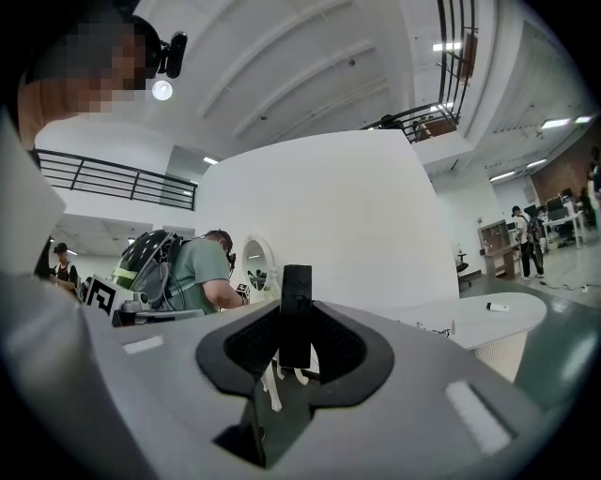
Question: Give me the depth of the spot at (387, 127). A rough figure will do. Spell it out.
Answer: two hundred nineteen centimetres

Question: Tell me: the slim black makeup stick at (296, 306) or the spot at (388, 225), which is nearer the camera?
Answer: the slim black makeup stick at (296, 306)

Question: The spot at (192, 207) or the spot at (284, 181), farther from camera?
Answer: the spot at (192, 207)

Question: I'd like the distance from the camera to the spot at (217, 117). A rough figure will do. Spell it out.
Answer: three hundred sixty-three centimetres

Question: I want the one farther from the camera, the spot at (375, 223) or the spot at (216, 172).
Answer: the spot at (216, 172)

